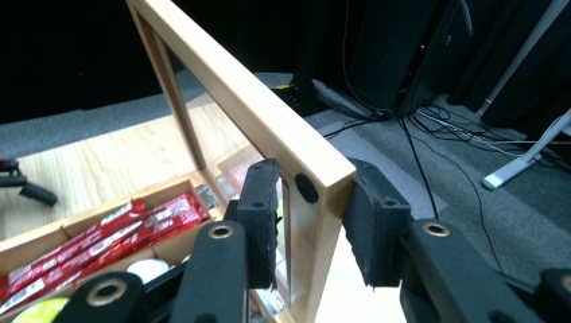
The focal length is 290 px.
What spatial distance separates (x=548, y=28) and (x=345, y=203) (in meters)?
2.00

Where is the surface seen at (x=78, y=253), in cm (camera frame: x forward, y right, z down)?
(29.6, -21.0, 9.4)

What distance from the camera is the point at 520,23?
155.3cm

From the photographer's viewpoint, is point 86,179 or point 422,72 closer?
point 86,179

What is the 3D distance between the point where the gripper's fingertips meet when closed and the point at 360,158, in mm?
1416

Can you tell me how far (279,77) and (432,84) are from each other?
35.03 inches

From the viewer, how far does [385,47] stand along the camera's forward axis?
145.8cm

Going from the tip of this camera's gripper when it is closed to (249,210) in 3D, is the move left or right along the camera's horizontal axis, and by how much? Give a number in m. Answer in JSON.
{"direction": "left", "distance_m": 0.017}

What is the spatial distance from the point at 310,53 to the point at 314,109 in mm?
325

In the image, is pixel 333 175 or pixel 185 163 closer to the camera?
pixel 333 175

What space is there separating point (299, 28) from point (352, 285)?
1.42 meters

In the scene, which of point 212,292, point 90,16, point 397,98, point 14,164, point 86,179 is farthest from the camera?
point 397,98

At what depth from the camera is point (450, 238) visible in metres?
0.06

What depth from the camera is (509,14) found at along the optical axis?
1560 mm

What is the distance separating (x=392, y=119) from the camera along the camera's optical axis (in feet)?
5.72

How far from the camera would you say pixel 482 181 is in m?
1.44

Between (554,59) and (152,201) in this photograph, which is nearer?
(152,201)

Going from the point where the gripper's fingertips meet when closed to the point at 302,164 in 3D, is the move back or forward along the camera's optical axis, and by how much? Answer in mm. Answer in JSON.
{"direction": "back", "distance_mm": 27}

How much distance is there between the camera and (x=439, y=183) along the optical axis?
1417mm

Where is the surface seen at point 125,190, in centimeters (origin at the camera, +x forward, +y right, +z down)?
(42.7, -23.3, 4.3)

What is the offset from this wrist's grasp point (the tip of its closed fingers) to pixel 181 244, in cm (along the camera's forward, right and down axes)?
(20.3, -12.1, 8.3)

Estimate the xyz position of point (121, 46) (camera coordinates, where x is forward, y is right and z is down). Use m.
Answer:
(1.156, -0.648, -0.457)

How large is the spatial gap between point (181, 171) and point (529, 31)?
1.96 meters

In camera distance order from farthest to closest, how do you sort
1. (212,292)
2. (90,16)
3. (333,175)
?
(90,16)
(333,175)
(212,292)

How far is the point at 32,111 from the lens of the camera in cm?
111.8

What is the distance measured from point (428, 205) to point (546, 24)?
114.9cm

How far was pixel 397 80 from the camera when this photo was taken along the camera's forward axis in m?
1.51
